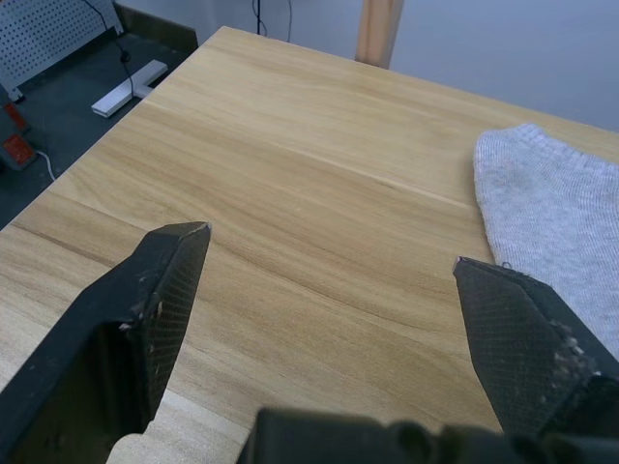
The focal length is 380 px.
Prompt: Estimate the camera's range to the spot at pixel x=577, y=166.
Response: 21.4 cm

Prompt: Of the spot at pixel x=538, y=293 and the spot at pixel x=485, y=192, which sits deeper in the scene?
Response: The spot at pixel x=485, y=192

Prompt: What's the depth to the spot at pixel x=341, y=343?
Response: 18.4 cm

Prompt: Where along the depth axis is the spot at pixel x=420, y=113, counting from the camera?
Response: 28.2 cm

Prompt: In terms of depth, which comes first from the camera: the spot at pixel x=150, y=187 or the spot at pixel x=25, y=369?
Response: The spot at pixel x=25, y=369

